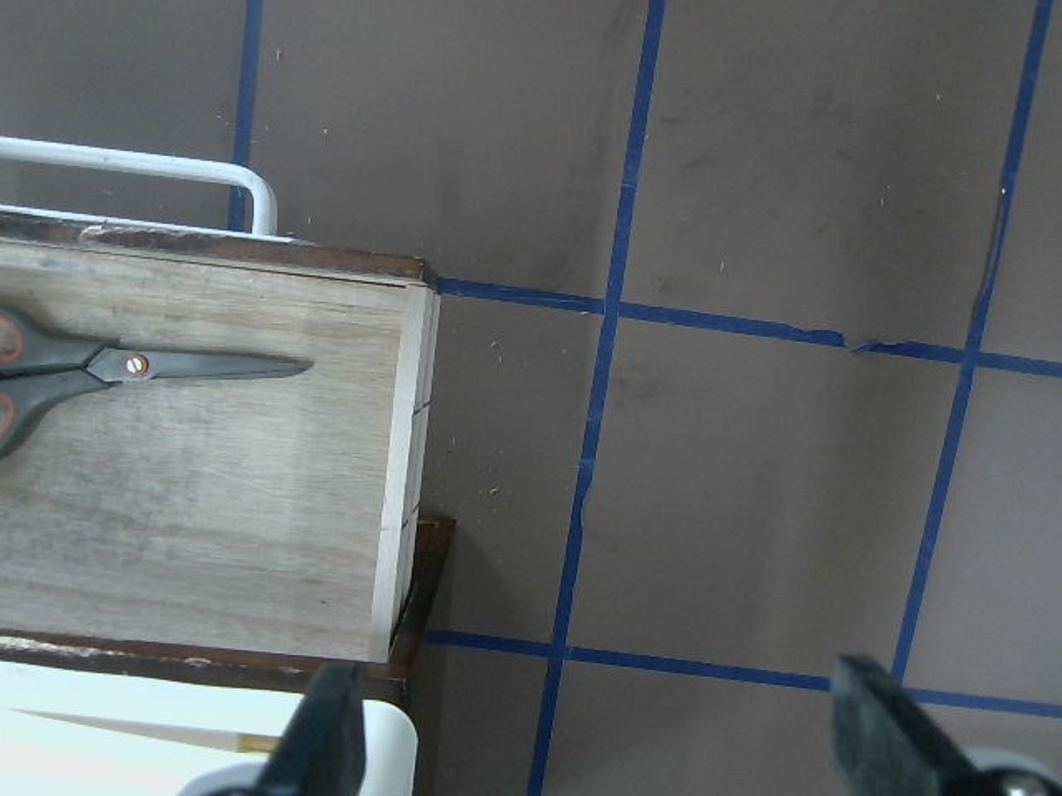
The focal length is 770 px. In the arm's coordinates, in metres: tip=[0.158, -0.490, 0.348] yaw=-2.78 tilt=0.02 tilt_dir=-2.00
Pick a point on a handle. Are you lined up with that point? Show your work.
Handle: at (27, 150)
Spot straight below the gripper: (549, 441)
Error right in the picture ≈ -0.231 m
Error up in the picture ≈ 0.159 m
Picture right, in the arm's axes = (cos(yaw), sin(yaw)) = (cos(-2.78), sin(-2.78)) = (-0.935, -0.354)
Picture up, in the arm's axes = (-sin(yaw), cos(yaw)) = (0.354, -0.935)
Move = error right × picture right + error up × picture up = -0.231 × (-0.935, -0.354) + 0.159 × (0.354, -0.935) = (0.272, -0.067) m
Goal = tip + move = (0.158, -0.490) + (0.272, -0.067) = (0.430, -0.557) m
Distance to move = √(0.272² + (-0.067)²) = 0.280 m
Lined up (within 0.02 m)? 0.280 ≥ 0.02, so no
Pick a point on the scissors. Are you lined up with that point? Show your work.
Scissors: at (50, 368)
Spot straight below the gripper: (549, 441)
Error right in the picture ≈ -0.243 m
Error up in the picture ≈ 0.061 m
Picture right, in the arm's axes = (cos(yaw), sin(yaw)) = (cos(-2.78), sin(-2.78)) = (-0.935, -0.354)
Picture up, in the arm's axes = (-sin(yaw), cos(yaw)) = (0.354, -0.935)
Move = error right × picture right + error up × picture up = -0.243 × (-0.935, -0.354) + 0.061 × (0.354, -0.935) = (0.249, 0.029) m
Goal = tip + move = (0.158, -0.490) + (0.249, 0.029) = (0.407, -0.461) m
Distance to move = √(0.249² + 0.029²) = 0.251 m
Lined up (within 0.02 m)? 0.251 ≥ 0.02, so no
